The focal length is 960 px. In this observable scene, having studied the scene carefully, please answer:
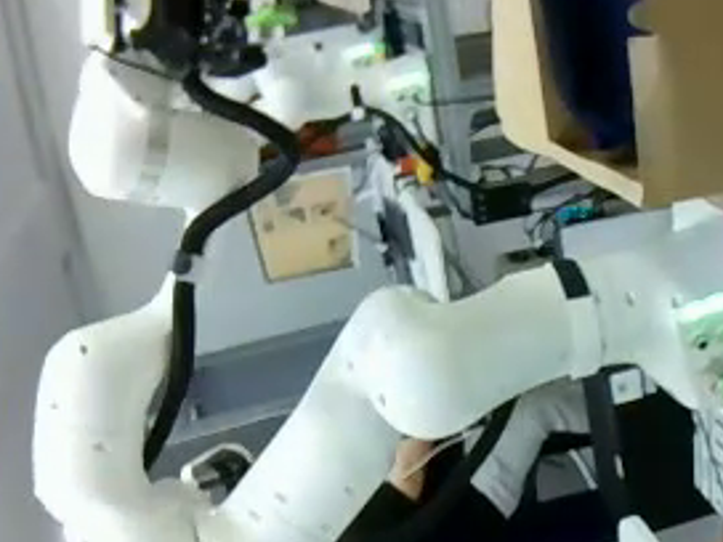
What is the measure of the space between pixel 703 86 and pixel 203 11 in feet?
1.43

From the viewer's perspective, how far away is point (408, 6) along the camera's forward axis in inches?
100.75

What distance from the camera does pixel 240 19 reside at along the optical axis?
2.659 ft

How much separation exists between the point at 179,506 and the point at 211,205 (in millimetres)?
278

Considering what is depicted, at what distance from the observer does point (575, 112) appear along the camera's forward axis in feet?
2.20

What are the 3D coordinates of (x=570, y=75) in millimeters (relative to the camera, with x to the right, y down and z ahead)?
(142, -139, 659)

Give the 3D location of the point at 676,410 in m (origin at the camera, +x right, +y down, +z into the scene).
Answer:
(0.787, 0.346, 2.320)

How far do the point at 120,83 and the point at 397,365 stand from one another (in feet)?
1.15

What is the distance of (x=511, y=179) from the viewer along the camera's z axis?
2.50m

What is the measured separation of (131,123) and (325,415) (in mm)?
319

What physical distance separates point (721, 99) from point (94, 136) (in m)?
0.55

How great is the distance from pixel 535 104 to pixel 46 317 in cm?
466.0

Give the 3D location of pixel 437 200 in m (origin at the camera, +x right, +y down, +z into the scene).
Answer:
(0.199, -0.190, 2.596)

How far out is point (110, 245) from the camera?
19.278 feet

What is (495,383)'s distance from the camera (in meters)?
0.86

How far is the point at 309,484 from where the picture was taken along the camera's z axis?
0.87m

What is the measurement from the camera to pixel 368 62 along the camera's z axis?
2.58m

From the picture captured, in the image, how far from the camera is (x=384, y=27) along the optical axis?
2.76 m
